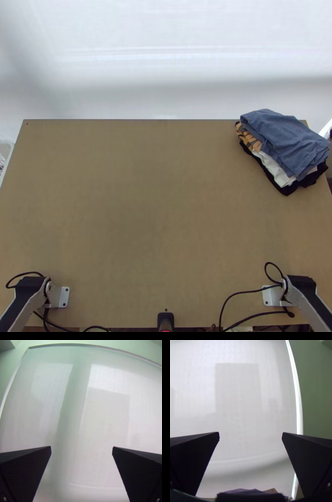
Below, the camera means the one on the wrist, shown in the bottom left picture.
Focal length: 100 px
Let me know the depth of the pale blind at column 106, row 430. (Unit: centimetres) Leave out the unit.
57.1
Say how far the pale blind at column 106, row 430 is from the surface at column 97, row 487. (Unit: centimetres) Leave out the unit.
34.9
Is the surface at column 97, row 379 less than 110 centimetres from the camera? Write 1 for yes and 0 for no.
1
